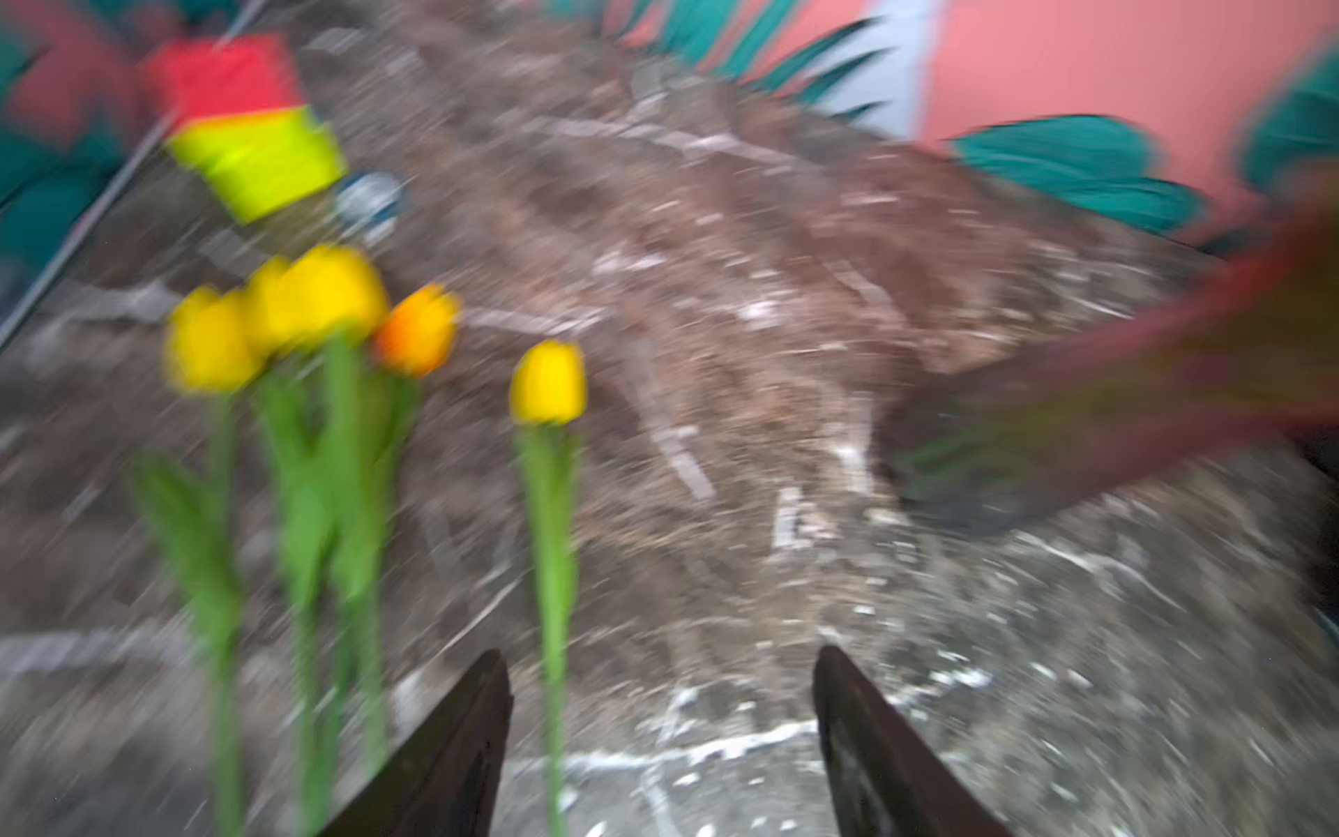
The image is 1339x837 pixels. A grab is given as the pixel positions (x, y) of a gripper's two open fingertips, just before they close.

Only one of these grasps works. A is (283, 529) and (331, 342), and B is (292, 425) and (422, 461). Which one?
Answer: B

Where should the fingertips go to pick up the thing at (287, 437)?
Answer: [[204, 408], [407, 448]]

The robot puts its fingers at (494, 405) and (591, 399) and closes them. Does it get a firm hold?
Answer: Yes

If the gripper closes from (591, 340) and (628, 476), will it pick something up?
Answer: No

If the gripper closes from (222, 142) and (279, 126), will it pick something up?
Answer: No

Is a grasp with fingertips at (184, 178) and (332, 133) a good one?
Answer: Yes

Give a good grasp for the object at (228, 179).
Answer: [[168, 153], [325, 116]]

